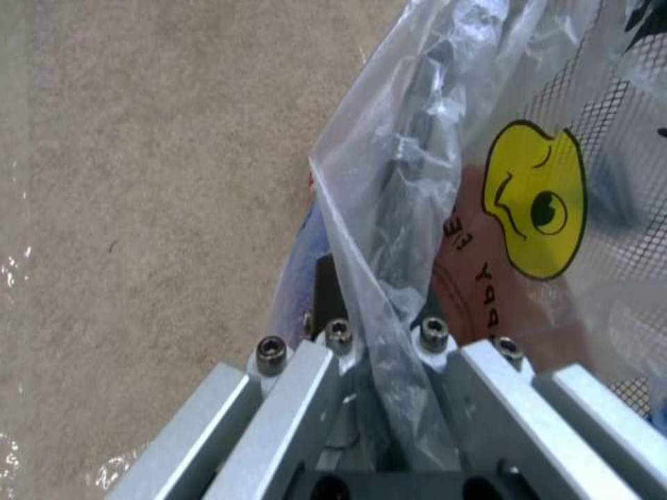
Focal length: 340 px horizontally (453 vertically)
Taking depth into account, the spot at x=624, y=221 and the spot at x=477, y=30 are 0.110 meters apart.
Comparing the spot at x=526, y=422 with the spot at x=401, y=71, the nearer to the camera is the spot at x=526, y=422.
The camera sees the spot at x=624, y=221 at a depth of 0.165 meters.
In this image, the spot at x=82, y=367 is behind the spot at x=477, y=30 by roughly 0.244 meters.
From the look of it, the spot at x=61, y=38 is 0.505 meters from the camera.
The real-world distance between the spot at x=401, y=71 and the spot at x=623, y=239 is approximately 0.137 meters.
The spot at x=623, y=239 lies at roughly 0.169 meters from the camera.
